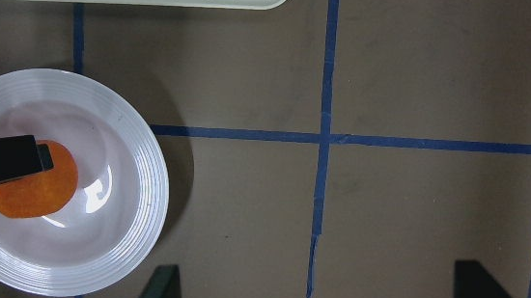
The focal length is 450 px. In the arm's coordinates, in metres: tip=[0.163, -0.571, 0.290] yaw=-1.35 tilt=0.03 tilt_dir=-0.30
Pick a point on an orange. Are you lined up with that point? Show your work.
Orange: pixel (38, 195)
Spot straight below the gripper: (289, 143)
Offset right in the image ≈ -0.220 m
Offset up in the image ≈ -0.032 m
Image right, in the arm's axes = (cos(yaw), sin(yaw)) = (cos(-1.35), sin(-1.35)) = (0.219, -0.976)
Image up, in the arm's axes = (-sin(yaw), cos(yaw)) = (0.976, 0.219)
Move = offset right * image right + offset up * image up = -0.220 * (0.219, -0.976) + (-0.032) * (0.976, 0.219) = (-0.079, 0.208) m
Goal = tip + move = (0.163, -0.571) + (-0.079, 0.208) = (0.084, -0.363) m
Length of the move = sqrt((-0.079)^2 + 0.208^2) = 0.222 m
Lined up (within 0.02 m)? 0.222 >= 0.02, so no
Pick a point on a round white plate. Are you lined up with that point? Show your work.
Round white plate: pixel (73, 251)
Spot straight below the gripper: (289, 143)
Offset right in the image ≈ -0.219 m
Offset up in the image ≈ -0.105 m
Image right, in the arm's axes = (cos(yaw), sin(yaw)) = (cos(-1.35), sin(-1.35)) = (0.219, -0.976)
Image up, in the arm's axes = (-sin(yaw), cos(yaw)) = (0.976, 0.219)
Move = offset right * image right + offset up * image up = -0.219 * (0.219, -0.976) + (-0.105) * (0.976, 0.219) = (-0.150, 0.191) m
Goal = tip + move = (0.163, -0.571) + (-0.150, 0.191) = (0.013, -0.380) m
Length of the move = sqrt((-0.150)^2 + 0.191^2) = 0.243 m
Lined up (within 0.02 m)? 0.243 >= 0.02, so no
